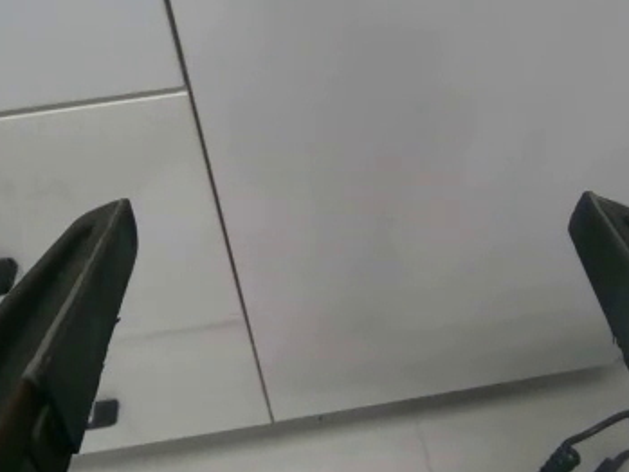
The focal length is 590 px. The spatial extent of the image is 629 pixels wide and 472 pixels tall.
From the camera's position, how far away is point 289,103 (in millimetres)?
319

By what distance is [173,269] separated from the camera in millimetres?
410

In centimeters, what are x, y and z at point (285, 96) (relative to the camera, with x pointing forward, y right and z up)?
(31.5, -1.6, 7.4)

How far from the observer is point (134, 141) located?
31.8 cm

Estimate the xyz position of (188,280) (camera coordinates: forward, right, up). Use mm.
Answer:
(422, -91, -32)

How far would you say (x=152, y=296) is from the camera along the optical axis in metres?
0.429

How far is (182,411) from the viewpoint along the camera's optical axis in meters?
0.589

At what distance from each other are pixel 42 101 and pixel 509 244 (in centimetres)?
34.5

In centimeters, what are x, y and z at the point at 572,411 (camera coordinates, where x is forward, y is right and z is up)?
(76.0, 33.2, -22.8)

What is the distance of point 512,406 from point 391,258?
0.426 metres

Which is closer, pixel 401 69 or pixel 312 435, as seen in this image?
pixel 401 69

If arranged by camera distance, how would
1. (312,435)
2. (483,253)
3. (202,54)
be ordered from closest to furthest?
1. (202,54)
2. (483,253)
3. (312,435)

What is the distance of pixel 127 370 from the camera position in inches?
19.87

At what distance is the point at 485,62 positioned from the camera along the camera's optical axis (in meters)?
0.324

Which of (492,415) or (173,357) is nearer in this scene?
(173,357)

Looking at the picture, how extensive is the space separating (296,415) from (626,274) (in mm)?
576

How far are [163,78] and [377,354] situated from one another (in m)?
0.362

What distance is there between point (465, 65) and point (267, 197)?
0.459 ft

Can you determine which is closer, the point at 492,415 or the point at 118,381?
the point at 118,381

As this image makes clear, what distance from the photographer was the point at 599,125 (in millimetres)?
381

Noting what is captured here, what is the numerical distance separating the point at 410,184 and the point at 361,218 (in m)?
0.042

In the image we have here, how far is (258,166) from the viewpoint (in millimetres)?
351

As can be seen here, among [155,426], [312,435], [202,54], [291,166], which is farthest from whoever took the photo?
[312,435]
